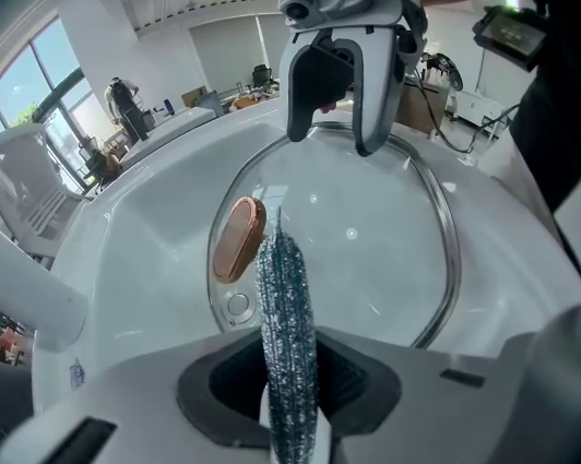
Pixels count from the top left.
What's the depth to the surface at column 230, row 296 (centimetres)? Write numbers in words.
Twenty-four centimetres
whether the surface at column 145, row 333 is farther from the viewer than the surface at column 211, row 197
No
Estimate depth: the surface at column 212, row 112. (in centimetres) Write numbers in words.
Fifty-two centimetres
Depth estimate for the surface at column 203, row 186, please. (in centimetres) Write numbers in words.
Twenty-seven centimetres
